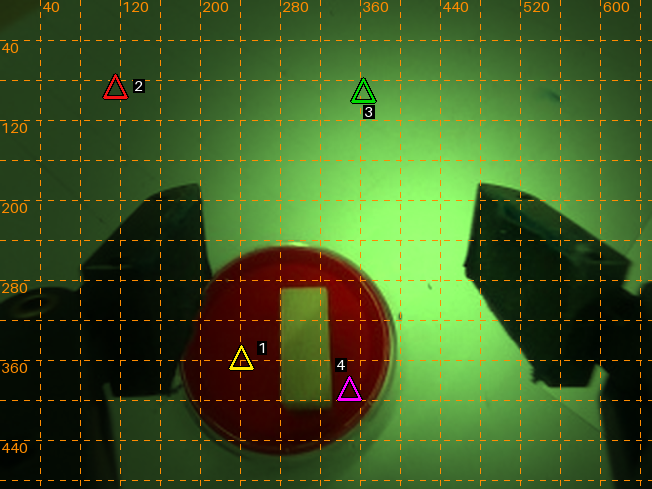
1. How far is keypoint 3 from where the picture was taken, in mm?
229
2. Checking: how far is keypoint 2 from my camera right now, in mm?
233
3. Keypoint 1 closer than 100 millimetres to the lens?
no
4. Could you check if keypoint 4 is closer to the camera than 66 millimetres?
no
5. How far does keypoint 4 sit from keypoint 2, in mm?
198
